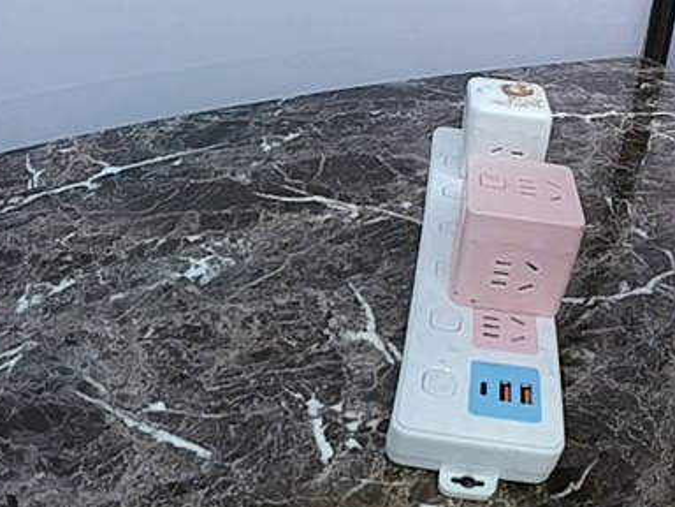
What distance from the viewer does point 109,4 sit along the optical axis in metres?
0.503

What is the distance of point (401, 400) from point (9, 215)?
33.9 centimetres

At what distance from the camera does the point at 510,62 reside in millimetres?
738

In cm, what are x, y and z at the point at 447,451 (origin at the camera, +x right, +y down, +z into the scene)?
(4.9, 8.5, 25.0)

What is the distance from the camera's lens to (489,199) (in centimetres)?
28.5

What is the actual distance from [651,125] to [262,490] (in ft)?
1.803

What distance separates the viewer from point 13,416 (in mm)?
275

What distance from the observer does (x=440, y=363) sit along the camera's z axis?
28.0 cm

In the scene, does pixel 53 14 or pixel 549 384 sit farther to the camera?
pixel 53 14

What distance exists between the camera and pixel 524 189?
0.966ft

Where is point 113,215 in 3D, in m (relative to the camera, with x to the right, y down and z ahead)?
(-0.166, -0.027, 0.426)

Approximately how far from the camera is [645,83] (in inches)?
27.18

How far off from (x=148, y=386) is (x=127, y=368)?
1.8 cm

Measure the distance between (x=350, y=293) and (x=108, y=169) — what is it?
0.250m

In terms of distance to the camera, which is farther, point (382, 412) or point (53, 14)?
point (53, 14)

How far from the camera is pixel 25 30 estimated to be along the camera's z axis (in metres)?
0.481

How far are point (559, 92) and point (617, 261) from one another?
0.315 m

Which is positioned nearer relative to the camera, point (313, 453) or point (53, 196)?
point (313, 453)

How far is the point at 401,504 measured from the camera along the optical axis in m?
0.252

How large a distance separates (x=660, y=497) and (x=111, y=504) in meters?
0.256

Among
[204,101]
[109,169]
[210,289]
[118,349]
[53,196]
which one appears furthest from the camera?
[204,101]

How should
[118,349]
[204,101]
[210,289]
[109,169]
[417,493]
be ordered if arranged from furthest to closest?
[204,101]
[109,169]
[210,289]
[118,349]
[417,493]

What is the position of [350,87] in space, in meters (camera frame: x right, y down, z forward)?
(0.017, -0.186, 0.663)
